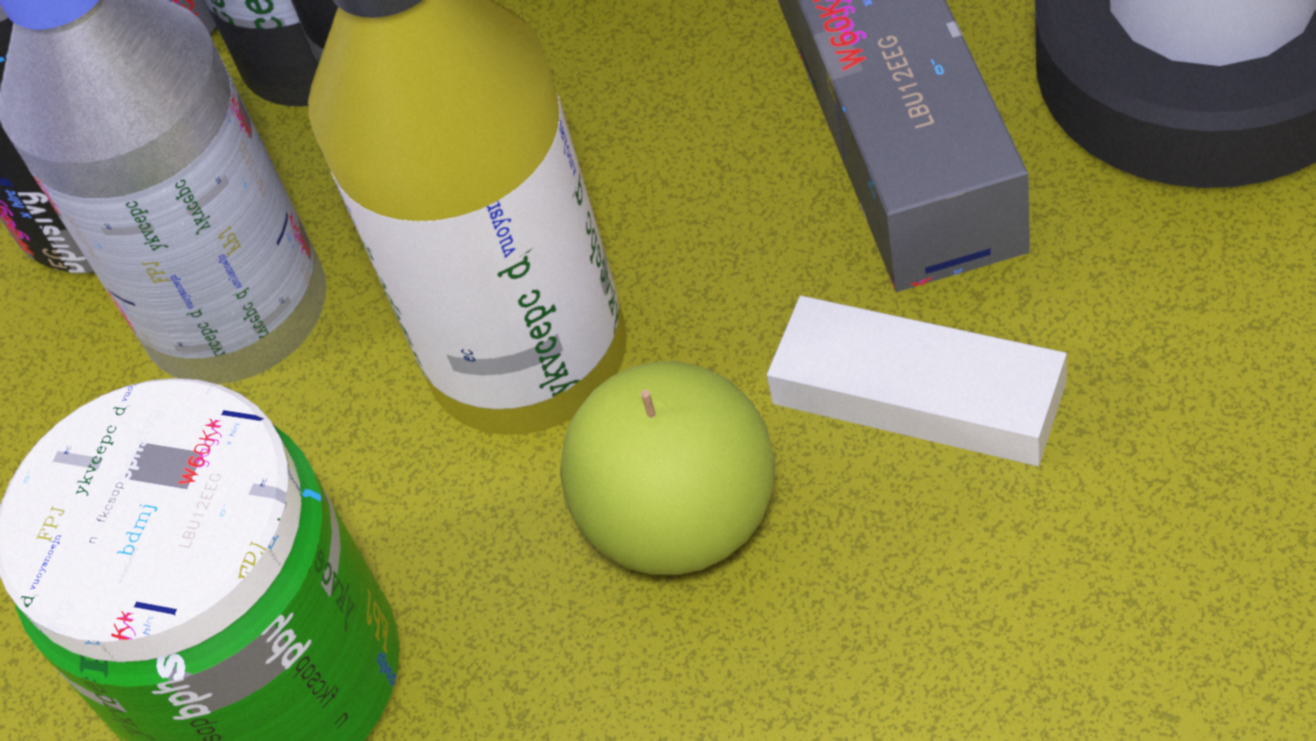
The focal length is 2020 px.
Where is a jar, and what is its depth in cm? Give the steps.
Position in the image: (195, 574)
Endpoints: (55, 669), (335, 509)
Span in pixels = sqrt((335 - 55)**2 + (669 - 509)**2) = 322 px
True span ~ 8.0 cm
Depth = focal length * true span / span in pixels = 2020 * 8.0 / 322 = 50.2 cm
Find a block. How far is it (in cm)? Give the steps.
Position in the image: (918, 379)
Endpoints: (780, 345), (1056, 410)
Span in pixels = sqrt((1056 - 780)**2 + (410 - 345)**2) = 284 px
True span ~ 8.5 cm
Depth = focal length * true span / span in pixels = 2020 * 8.5 / 284 = 60.5 cm
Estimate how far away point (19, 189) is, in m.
0.652
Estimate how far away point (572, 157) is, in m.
0.570
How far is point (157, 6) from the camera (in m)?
0.576
